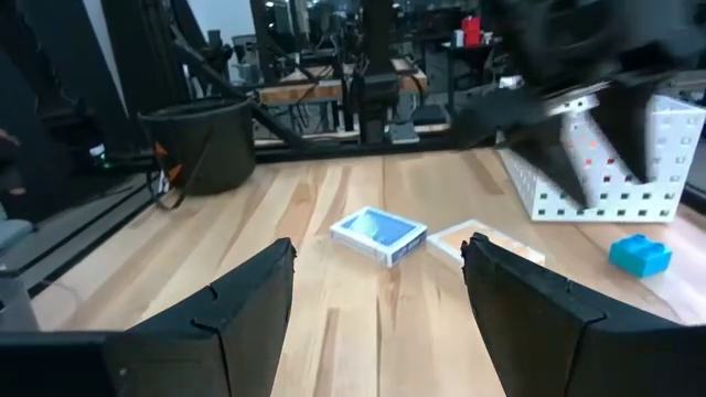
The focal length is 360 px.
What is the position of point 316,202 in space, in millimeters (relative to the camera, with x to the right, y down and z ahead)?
(-50, 8, 524)

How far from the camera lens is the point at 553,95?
25.4 cm

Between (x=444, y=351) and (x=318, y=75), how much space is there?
165.4cm

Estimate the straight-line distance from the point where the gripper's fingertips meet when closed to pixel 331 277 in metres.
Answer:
0.262

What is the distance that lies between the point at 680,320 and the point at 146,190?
715 millimetres

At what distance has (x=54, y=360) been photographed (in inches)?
1.33

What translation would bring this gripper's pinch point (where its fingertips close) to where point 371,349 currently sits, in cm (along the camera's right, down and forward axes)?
(0.5, 9.9, 16.7)

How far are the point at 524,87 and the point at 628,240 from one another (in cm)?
18.7

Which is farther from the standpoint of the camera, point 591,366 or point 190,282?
point 190,282

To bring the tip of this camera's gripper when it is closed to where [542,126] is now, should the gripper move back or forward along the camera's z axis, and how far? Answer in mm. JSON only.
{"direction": "forward", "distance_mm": 131}

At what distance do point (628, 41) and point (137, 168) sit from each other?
0.785 m

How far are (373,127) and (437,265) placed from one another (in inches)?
14.50

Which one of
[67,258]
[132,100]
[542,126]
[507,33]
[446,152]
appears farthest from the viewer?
[132,100]

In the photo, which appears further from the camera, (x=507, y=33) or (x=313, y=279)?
(x=313, y=279)

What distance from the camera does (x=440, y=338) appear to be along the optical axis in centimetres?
27.9

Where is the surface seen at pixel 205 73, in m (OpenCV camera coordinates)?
(-0.258, -0.219, 0.639)

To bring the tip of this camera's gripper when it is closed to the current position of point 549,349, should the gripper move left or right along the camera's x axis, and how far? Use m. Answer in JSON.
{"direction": "right", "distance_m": 0.027}

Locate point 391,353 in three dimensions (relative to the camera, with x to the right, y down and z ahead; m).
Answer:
(0.030, 0.118, 0.271)

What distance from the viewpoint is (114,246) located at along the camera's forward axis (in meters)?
0.461

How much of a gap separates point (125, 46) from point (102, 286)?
11.893 feet

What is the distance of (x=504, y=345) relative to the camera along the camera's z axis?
0.084 m

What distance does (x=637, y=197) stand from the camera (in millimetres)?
379

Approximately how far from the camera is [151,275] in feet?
1.294

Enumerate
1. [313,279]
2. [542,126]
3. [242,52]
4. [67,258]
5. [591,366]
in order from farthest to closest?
[242,52], [67,258], [313,279], [542,126], [591,366]

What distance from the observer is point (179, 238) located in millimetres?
462

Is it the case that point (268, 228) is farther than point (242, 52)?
No

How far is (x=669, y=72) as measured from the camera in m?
0.241
